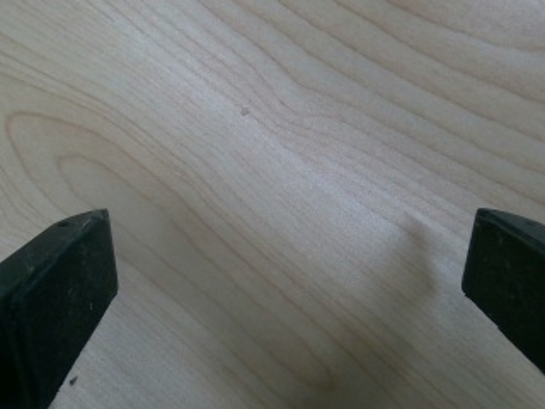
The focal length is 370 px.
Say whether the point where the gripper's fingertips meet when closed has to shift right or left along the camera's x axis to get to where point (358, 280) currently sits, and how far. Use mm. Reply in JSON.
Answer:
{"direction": "right", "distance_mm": 20}

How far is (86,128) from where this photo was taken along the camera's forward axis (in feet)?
0.367

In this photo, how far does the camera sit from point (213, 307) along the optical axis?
0.107 meters

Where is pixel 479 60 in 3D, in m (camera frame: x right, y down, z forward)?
(0.066, -0.046, 0.119)

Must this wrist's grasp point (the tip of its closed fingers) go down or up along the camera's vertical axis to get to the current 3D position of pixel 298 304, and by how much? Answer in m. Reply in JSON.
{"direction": "down", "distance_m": 0.023}

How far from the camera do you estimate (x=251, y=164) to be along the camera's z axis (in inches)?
4.43

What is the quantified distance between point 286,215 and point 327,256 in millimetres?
17

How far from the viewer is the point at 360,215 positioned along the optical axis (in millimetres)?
112

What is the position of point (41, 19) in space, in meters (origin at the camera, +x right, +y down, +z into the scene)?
(-0.074, -0.060, 0.116)

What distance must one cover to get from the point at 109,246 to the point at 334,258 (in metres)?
0.062

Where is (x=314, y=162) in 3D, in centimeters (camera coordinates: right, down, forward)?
(1.3, -1.3, 11.3)

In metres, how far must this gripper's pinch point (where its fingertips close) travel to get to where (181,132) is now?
0.044

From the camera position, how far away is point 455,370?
107 millimetres

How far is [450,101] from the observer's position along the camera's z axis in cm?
11.7

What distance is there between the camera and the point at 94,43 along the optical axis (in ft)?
0.378

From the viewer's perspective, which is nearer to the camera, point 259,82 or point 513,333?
point 513,333

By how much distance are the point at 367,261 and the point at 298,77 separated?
0.198 ft

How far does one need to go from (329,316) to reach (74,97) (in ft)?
0.336

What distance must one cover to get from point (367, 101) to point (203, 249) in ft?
0.222

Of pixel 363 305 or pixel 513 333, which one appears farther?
pixel 363 305

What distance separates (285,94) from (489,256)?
2.81 inches

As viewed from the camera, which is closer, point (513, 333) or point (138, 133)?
point (513, 333)

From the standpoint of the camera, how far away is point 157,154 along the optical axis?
0.367 ft

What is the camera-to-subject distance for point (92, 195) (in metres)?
0.109

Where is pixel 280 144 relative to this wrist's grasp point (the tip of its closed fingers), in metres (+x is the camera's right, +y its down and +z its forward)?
(-0.003, -0.025, 0.001)
